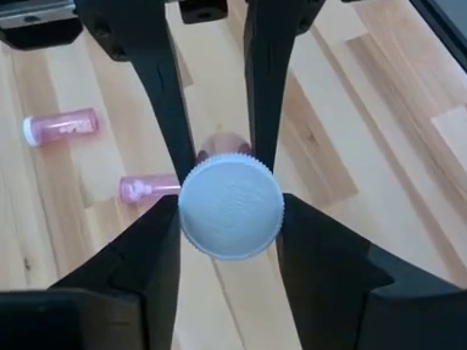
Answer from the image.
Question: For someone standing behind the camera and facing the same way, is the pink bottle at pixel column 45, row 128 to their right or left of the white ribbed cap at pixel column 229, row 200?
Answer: left

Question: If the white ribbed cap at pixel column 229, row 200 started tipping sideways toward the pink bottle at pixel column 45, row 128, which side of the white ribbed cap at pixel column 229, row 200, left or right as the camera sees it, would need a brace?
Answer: left

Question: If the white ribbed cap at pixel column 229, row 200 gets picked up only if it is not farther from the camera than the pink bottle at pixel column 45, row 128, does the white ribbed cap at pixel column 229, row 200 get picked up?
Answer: yes

